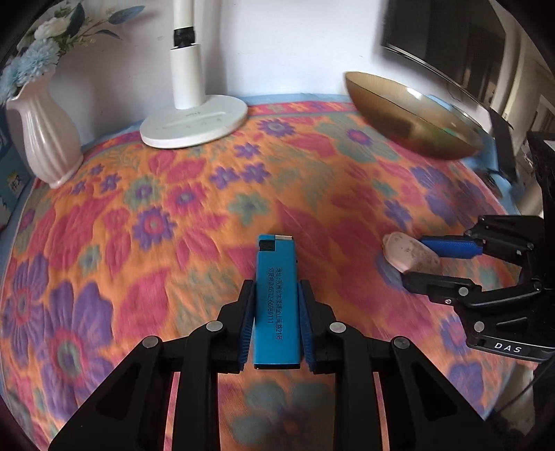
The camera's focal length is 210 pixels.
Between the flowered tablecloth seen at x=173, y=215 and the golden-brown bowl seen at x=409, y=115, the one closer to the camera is the flowered tablecloth.
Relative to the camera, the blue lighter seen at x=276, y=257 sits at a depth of 13cm.
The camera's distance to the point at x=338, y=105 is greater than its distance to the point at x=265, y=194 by 15cm.
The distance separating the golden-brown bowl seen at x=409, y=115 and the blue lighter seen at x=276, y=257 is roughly 22cm.
